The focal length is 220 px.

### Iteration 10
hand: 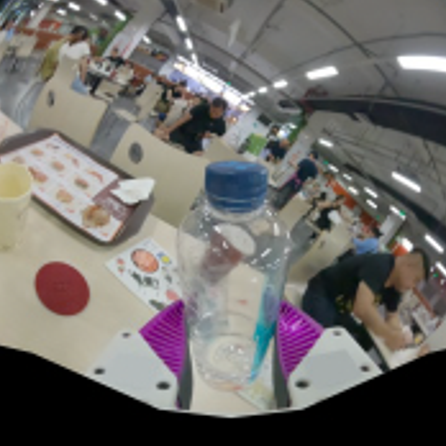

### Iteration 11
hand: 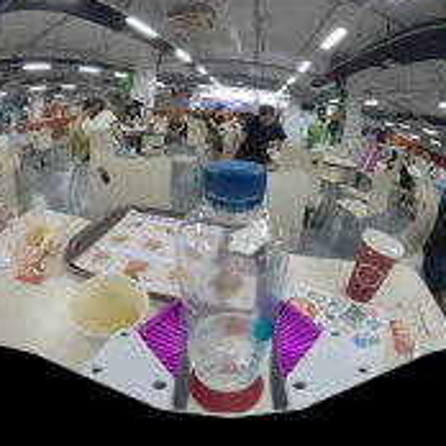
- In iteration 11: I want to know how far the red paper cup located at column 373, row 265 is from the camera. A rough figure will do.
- Somewhere near 0.3 m.
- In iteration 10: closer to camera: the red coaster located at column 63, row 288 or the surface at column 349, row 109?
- The red coaster located at column 63, row 288 is the nearer one.
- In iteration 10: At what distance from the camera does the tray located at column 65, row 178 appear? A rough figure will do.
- 0.4 m or so.
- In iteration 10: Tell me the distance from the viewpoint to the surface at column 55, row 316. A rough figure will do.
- Somewhere near 0.2 m.
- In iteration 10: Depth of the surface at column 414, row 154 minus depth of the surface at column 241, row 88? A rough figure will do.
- I'd say -3.4 m.
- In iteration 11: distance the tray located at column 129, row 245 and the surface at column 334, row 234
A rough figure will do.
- The distance is about 2.3 m.
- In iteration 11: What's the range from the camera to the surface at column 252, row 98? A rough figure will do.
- 6.9 m, roughly.
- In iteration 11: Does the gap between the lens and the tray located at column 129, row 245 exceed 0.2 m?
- yes
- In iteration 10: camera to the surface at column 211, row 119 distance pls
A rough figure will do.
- It's about 2.4 m away.
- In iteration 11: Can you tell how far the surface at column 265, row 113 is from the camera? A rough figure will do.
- Depth: 2.2 m.
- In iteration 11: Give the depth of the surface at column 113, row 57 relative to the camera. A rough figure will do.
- It's 5.2 m away.
